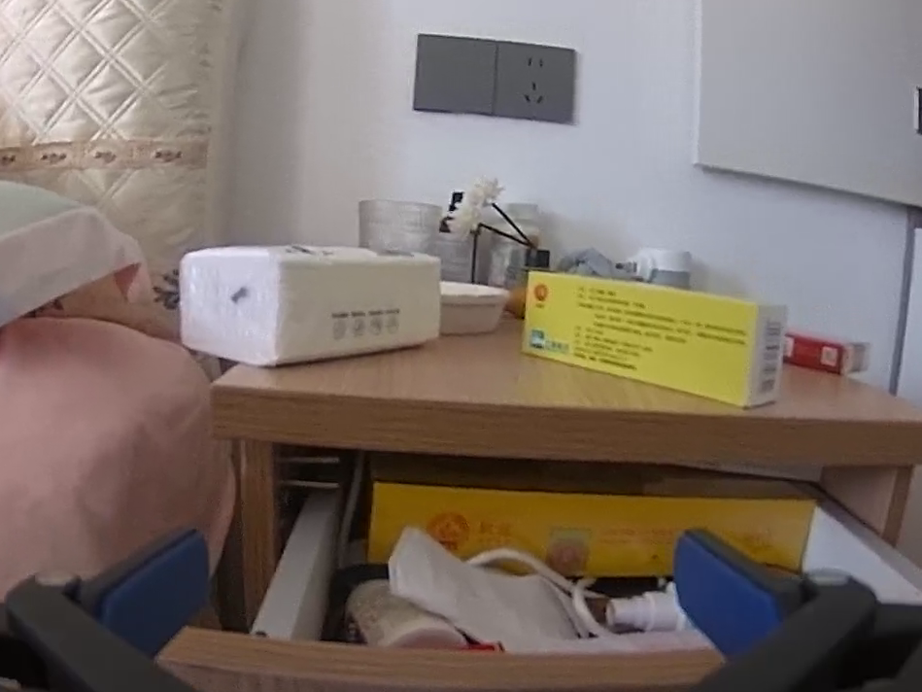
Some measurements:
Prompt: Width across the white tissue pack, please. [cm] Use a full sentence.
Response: The real width of the white tissue pack is roughly 5.8 cm.

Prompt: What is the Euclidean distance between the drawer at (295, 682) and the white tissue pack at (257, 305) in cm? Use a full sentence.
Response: The vector from the drawer at (295, 682) to the white tissue pack at (257, 305) has a length of 23.1 cm.

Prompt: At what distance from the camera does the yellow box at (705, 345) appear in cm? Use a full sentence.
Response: The yellow box at (705, 345) has a depth from the camera of 35.3 cm.

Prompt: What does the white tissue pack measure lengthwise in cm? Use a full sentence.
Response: The physical length of the white tissue pack comes to roughly 15.6 cm.

